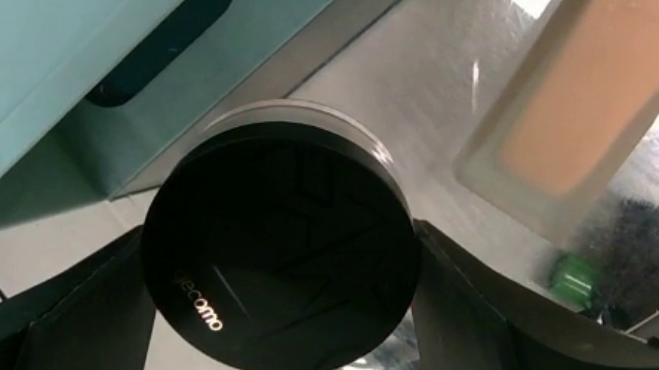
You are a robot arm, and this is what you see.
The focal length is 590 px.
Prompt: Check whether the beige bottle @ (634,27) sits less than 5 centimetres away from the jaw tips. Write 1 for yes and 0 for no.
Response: 0

